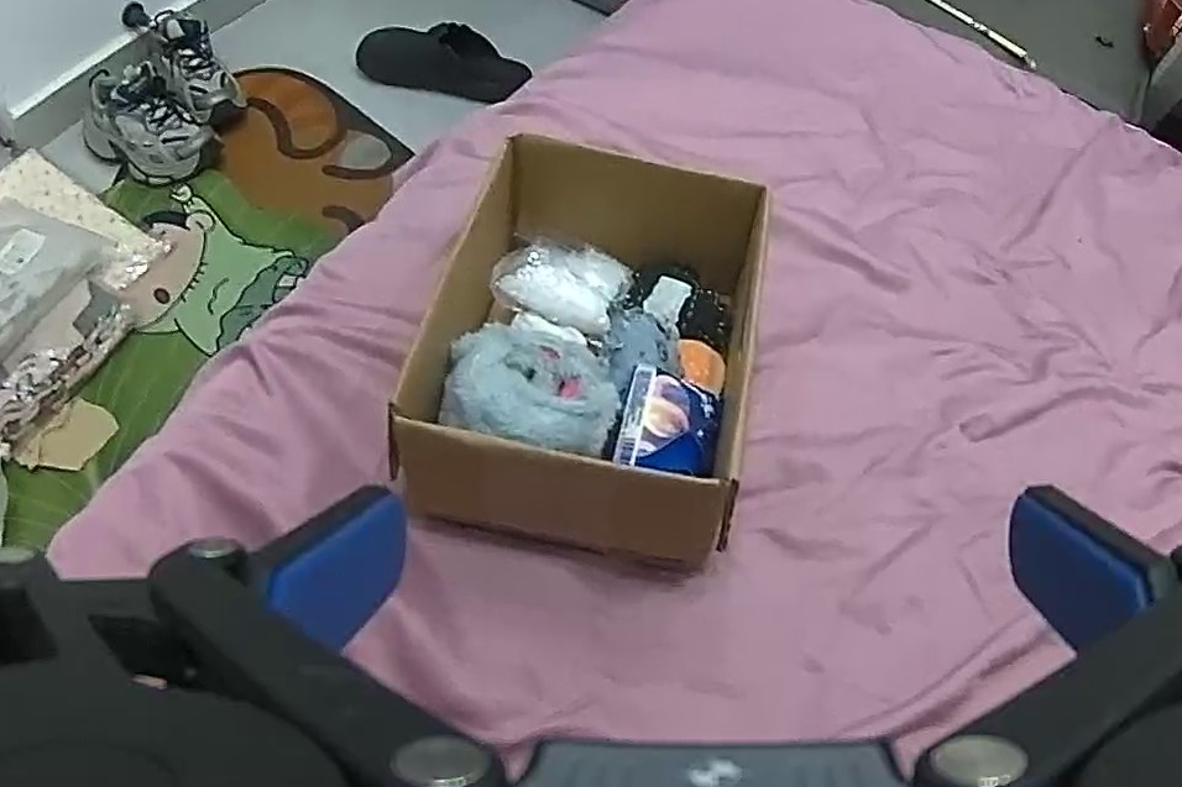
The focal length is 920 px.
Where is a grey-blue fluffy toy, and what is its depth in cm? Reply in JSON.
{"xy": [511, 386], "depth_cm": 41.3}
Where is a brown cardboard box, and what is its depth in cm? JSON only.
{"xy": [642, 213], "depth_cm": 53.8}
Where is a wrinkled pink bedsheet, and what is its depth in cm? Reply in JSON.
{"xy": [999, 295], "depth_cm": 62.1}
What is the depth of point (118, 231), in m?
1.041
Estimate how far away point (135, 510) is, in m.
0.403
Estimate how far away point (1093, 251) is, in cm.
67.3
